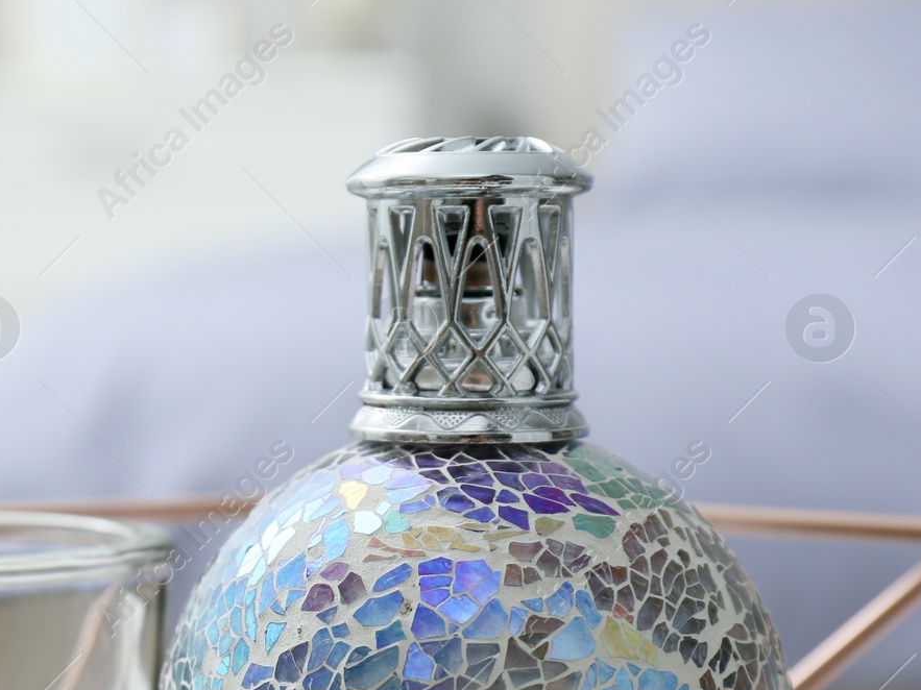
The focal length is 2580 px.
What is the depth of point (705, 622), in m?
0.370
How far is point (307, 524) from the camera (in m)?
0.381
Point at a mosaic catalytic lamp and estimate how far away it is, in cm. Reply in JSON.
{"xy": [475, 651], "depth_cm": 36.2}
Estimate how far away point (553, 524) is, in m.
0.370
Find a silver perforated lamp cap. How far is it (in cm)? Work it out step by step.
Location: (469, 290)
Opposite edges: (469, 137), (469, 440)
Size in the image = 440 − 137 = 303 px
Physical size ≈ 4.4 cm
Distance = focal length × physical size / size in the image = 2580 × 4.4 / 303 = 37.5 cm
